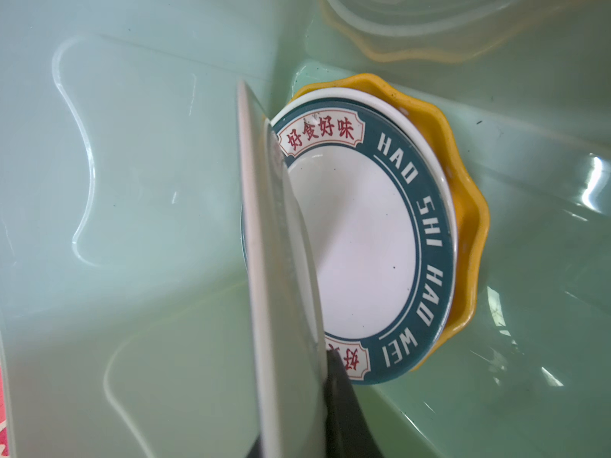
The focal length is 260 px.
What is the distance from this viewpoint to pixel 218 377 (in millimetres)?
191

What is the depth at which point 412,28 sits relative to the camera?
0.498 feet

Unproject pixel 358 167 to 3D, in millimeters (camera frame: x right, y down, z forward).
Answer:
(35, -38, 166)

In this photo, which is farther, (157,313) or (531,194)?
(157,313)

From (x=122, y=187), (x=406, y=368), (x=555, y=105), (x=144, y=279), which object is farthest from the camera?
(x=144, y=279)

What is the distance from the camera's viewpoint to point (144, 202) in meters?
0.190

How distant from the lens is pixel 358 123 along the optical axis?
0.152 m

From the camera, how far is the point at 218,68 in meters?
0.172

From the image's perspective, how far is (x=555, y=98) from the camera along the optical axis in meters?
0.116

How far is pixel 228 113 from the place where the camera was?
197mm

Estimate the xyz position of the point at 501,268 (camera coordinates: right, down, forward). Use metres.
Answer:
(0.112, 0.021, 0.144)

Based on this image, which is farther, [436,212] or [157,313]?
[157,313]

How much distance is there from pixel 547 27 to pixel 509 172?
6.3cm

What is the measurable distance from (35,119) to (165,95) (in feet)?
0.210

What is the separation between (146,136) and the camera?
0.170 metres

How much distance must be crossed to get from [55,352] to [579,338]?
30.7cm

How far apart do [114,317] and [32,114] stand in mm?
135

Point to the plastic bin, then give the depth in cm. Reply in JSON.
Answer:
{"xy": [577, 237], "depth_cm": 12.0}
